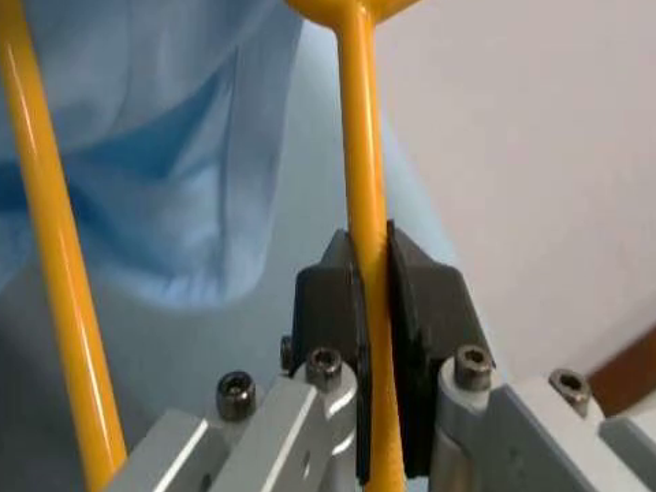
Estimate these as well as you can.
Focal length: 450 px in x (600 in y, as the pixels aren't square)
Q: distance between the spot at column 403, row 94 and the spot at column 390, row 115? Answer in inches. A rough figure will do.
1 in.
Please tell me the depth of the spot at column 600, row 243 as seen from the camera. Answer in inches. A rough figure will do.
22 in.
So how far away from us is the spot at column 562, row 220 in this picture? Answer in inches. A rough figure will do.
22 in.
